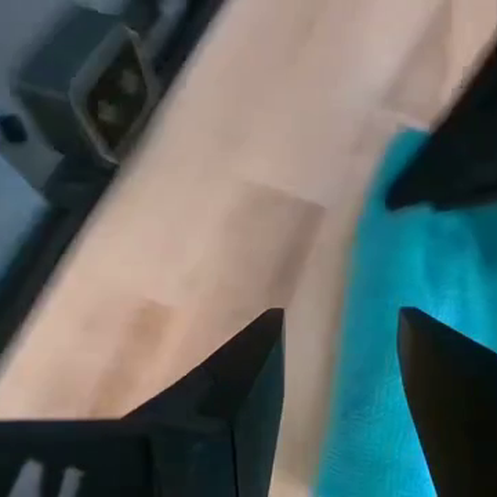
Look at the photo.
[request] Measure the sideways offset of the teal towel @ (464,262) from the jaws. I need it in meters. Digits only. Count right as positive.
[reply] 0.062
[request] How much further along its pointing direction must the tool tip go to reach the level of the teal towel in meters? Digits only.
[reply] 0.089
